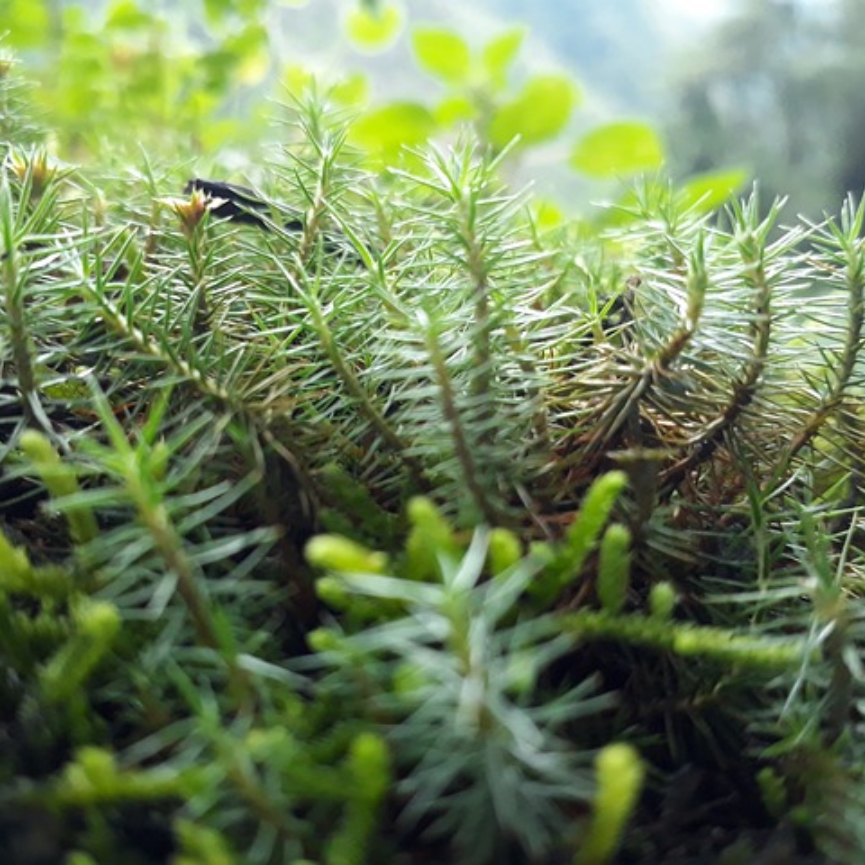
depth at the tiny green sprout at pixel (x=615, y=568) = 10 cm
